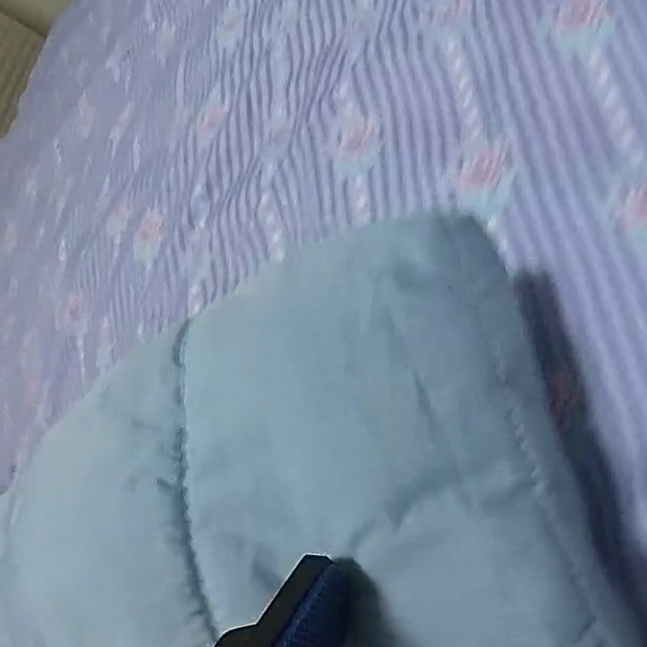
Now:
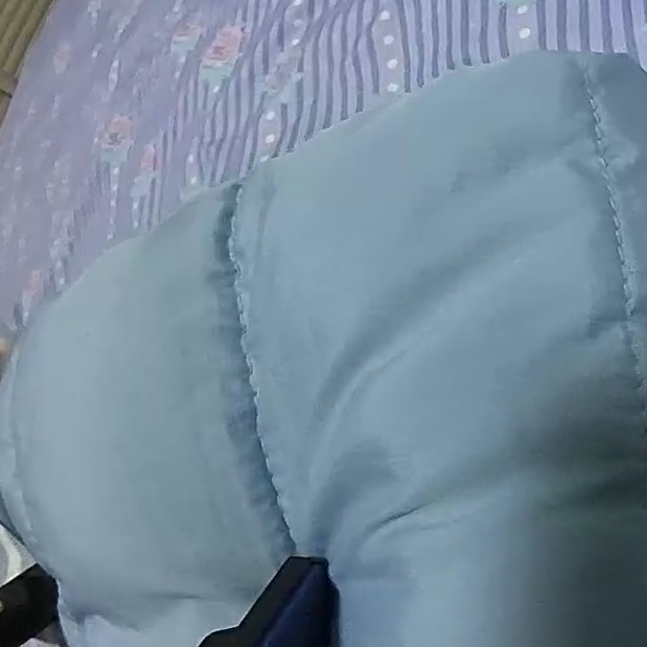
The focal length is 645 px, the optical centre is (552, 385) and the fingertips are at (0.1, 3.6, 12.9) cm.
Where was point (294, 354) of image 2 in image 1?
[241, 471]
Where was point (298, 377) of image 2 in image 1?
[244, 492]
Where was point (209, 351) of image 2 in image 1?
[175, 476]
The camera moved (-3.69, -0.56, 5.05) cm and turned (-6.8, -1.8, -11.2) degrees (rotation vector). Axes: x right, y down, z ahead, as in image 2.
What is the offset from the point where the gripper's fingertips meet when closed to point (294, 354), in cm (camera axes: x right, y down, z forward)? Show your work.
In image 1: (241, 471)
Lens distortion: too large to triangulate
Depth ≈ 11.3 cm
Right of the camera ≈ -4.8 cm
Down from the camera ≈ -0.6 cm
Offset = (right, down, depth) - fingertips = (-4.8, -0.6, 11.3) - (0.1, 3.6, 12.9) = (-4.9, -4.2, -1.6) cm
Between the fingers? no
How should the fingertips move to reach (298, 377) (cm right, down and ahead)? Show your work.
In image 1: (244, 492)
Lens distortion: too large to triangulate
Depth ≈ 11.2 cm
Right of the camera ≈ -4.7 cm
Down from the camera ≈ -0.1 cm
Offset = (right, down, depth) - fingertips = (-4.7, -0.1, 11.2) - (0.1, 3.6, 12.9) = (-4.8, -3.7, -1.7) cm
Between the fingers? no
